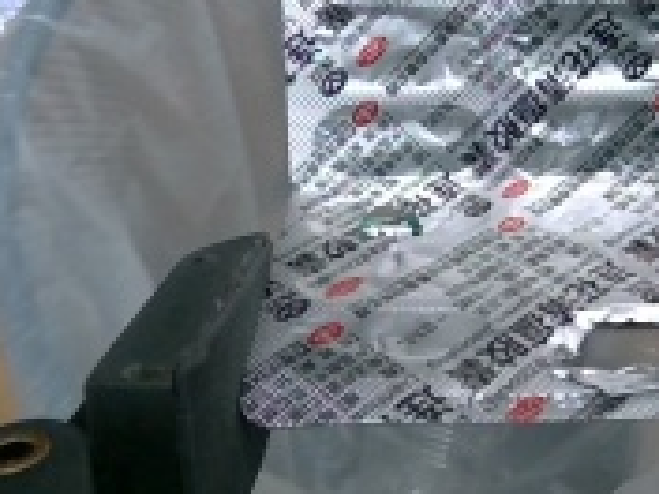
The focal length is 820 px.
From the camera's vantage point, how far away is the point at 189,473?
2.69 inches

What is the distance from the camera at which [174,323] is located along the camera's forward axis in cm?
7.7

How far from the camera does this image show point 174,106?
236 millimetres

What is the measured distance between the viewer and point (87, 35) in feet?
0.659

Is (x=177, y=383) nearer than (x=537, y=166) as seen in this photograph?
Yes

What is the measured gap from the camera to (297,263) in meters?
0.093

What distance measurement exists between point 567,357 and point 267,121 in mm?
215

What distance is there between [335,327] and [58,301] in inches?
3.63

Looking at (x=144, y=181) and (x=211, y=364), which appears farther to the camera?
(x=144, y=181)

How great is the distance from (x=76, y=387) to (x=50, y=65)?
0.080 meters

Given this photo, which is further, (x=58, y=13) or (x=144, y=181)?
(x=144, y=181)

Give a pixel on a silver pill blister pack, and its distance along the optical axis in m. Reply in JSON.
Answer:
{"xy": [507, 151], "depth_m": 0.094}

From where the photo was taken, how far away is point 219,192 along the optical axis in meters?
0.263

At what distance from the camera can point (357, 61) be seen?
9.5cm

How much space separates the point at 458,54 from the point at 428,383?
3.9 cm

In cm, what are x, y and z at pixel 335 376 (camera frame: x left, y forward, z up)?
(-0.1, 8.0, -1.3)

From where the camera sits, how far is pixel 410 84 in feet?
0.310

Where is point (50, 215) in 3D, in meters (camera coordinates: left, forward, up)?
(0.057, 0.175, 0.007)
